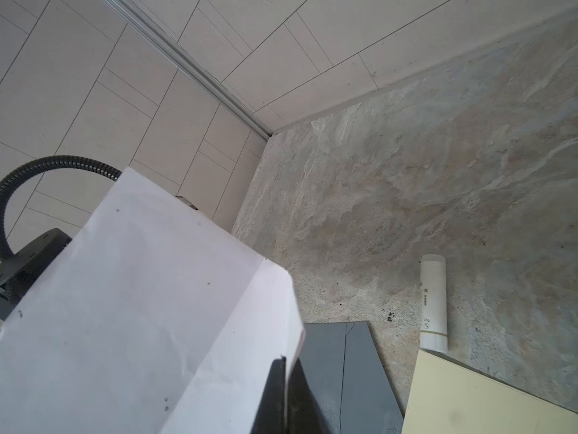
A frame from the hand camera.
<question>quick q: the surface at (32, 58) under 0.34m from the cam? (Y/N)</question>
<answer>N</answer>
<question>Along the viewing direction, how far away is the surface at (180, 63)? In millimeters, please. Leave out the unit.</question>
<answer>677</answer>
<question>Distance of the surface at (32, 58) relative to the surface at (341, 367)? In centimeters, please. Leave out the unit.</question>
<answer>81.6</answer>
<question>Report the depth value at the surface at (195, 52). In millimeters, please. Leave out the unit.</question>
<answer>662</answer>
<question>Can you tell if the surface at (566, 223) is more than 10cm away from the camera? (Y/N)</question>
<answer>Y</answer>
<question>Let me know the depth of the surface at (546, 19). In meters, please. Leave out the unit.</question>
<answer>0.356</answer>
